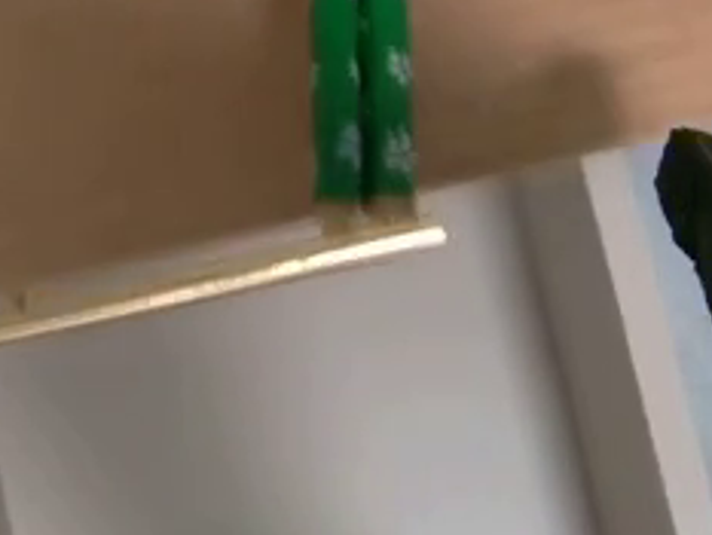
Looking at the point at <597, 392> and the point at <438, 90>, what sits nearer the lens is the point at <438, 90>.
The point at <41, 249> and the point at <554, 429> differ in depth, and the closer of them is the point at <41, 249>.
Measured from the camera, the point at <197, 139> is 15.7 cm away.
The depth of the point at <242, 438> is 57.3 cm.
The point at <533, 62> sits 15.8 cm from the camera.
